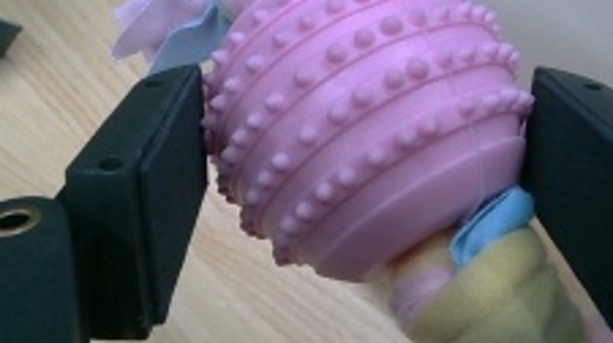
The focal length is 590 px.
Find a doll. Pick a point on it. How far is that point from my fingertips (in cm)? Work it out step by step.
Where the fingertips would meet: at (364, 124), depth ≈ 11.2 cm
Doll: at (369, 107), depth ≈ 8.3 cm
Forward = object depth - fingertip depth = 8.3 - 11.2 = -2.9 cm
Right of the fingertips ≈ -0.2 cm
Down from the fingertips ≈ -0.4 cm
Total distance = sqrt(forward^2 + right^2 + down^2) = sqrt((-2.9)^2 + (-0.2)^2 + (-0.4)^2) = 2.9 cm
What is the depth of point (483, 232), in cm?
8.5
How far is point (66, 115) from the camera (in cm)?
25.5
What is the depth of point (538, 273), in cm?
8.4
